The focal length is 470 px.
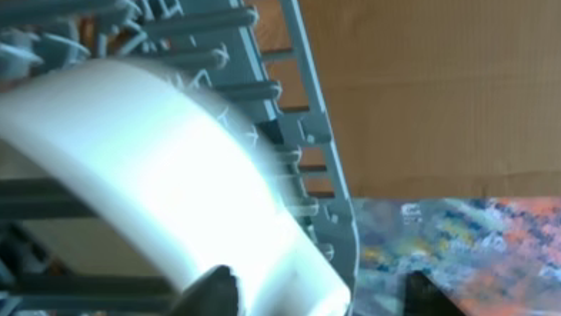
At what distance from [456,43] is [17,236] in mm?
539

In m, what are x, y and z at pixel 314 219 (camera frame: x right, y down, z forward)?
(0.034, 0.058, 0.447)

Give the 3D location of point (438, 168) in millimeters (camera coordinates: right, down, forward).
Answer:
(251, 16, 715)

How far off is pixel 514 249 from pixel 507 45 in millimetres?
394

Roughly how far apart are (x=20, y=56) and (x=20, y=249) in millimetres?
117

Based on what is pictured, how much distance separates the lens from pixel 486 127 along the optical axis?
649 millimetres

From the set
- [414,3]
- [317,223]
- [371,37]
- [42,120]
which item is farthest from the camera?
[371,37]

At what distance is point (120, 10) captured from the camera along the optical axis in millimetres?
269

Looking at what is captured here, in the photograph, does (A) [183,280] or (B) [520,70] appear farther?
(B) [520,70]

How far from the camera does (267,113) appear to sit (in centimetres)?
37.7

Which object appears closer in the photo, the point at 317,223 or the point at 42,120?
the point at 42,120

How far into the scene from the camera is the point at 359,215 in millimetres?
829

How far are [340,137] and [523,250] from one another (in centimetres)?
38.4

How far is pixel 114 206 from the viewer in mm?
153

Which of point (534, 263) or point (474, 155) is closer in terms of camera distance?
point (474, 155)

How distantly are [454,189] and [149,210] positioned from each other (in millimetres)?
663

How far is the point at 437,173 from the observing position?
72.2cm

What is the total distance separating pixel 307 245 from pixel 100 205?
0.626ft

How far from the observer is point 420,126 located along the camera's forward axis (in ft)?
2.23

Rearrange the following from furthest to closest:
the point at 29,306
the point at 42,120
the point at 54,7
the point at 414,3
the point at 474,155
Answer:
the point at 474,155, the point at 414,3, the point at 29,306, the point at 54,7, the point at 42,120

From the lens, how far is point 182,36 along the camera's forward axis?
30.6cm

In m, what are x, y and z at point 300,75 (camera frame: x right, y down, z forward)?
(0.016, -0.064, 0.352)

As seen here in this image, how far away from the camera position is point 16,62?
12.9 cm
